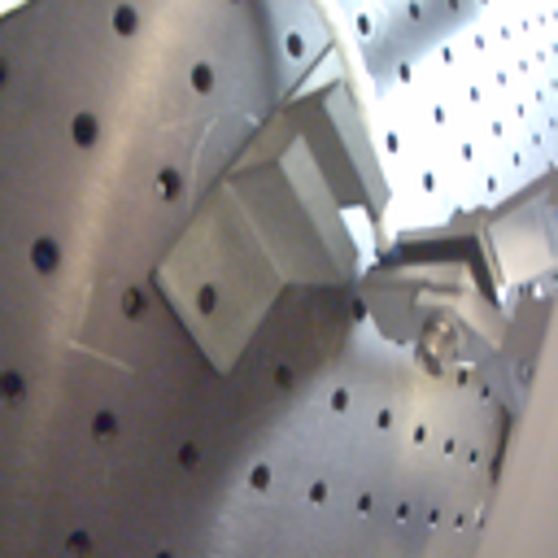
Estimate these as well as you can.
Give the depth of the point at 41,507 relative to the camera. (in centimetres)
Looking through the camera, the point at 41,507 is about 9.4 cm away.
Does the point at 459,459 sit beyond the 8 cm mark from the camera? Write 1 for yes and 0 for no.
1
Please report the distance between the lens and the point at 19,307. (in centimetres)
In this image, the depth of the point at 19,307 is roughly 9.2 cm.
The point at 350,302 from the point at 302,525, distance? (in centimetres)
The distance from the point at 350,302 to the point at 302,525 is 5.8 cm.
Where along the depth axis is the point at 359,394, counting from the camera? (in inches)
The distance from the camera to the point at 359,394 is 6.1 in.
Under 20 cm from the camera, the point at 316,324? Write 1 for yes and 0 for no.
1
